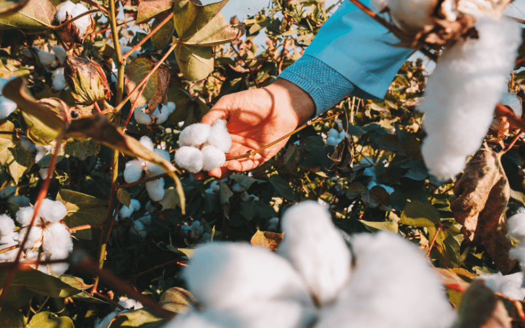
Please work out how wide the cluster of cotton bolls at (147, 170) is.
3.1 inches.
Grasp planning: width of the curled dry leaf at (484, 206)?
1.9 inches.
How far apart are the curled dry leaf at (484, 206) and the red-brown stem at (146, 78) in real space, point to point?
13.2 inches.
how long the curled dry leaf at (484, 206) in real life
4.1 inches.
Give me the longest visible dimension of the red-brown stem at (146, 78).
3.5 inches.
